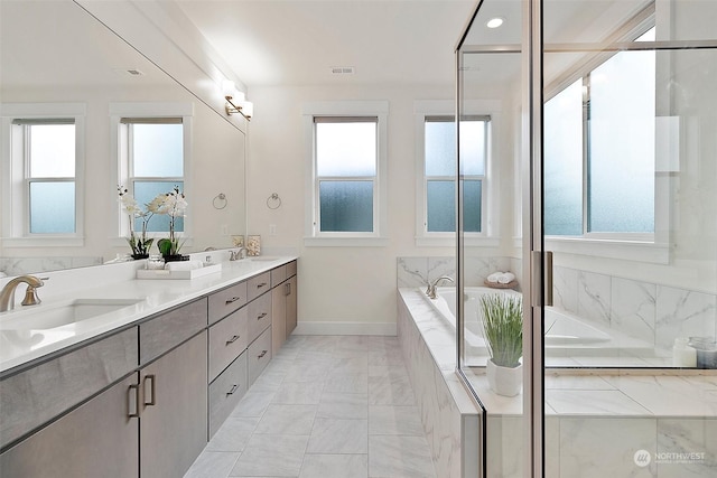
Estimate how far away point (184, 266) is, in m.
2.158
